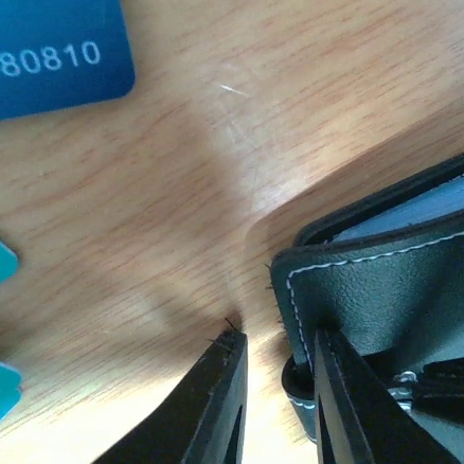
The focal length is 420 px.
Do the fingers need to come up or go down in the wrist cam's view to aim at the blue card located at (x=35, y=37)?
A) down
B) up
B)
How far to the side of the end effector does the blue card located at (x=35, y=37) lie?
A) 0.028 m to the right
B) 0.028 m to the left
B)
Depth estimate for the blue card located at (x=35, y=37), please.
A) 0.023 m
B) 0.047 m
B)
